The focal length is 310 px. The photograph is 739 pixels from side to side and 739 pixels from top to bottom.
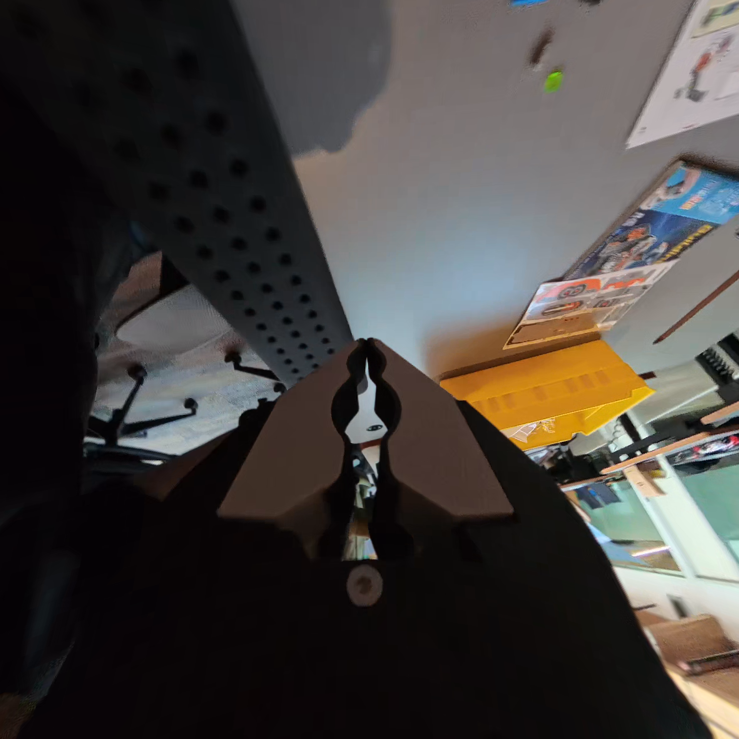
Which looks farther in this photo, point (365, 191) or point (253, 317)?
point (253, 317)

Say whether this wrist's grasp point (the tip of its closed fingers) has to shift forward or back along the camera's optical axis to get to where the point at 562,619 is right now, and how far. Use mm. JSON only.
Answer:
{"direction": "back", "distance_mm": 107}

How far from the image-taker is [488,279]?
0.32 meters

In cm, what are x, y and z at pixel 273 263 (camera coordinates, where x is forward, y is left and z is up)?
(22.2, 6.9, 7.6)

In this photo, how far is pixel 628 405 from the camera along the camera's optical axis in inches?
18.93

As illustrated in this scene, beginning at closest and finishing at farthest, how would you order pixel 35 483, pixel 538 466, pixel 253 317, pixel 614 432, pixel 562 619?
pixel 562 619 < pixel 538 466 < pixel 35 483 < pixel 253 317 < pixel 614 432

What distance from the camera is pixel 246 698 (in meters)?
0.04

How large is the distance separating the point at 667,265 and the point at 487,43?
1.133 feet

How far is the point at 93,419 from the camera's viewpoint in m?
1.43

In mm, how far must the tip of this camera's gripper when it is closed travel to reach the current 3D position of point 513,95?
175

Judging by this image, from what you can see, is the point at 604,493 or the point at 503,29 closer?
the point at 503,29

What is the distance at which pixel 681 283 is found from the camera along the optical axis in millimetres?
396

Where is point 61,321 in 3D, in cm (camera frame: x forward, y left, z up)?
(17.6, 17.5, 2.7)

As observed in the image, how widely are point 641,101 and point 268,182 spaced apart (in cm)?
24.3

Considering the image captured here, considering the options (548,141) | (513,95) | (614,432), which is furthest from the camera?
(614,432)

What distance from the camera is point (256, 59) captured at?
14.9cm

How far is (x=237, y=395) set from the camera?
1782 millimetres

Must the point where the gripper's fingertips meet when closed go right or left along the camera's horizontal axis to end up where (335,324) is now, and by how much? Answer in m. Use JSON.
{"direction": "left", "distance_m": 0.032}

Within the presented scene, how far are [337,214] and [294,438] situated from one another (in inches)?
7.58

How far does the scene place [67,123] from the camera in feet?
0.46

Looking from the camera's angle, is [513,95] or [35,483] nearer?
[35,483]

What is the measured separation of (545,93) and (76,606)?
394 millimetres

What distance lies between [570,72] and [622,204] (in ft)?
0.46

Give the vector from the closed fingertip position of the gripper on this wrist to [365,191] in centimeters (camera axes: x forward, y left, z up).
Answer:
(6.1, 0.1, 11.0)

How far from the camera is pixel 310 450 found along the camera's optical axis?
79mm

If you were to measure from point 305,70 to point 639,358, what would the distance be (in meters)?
0.72

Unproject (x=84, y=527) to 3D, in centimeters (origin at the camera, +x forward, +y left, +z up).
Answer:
(18.1, 16.6, -9.2)
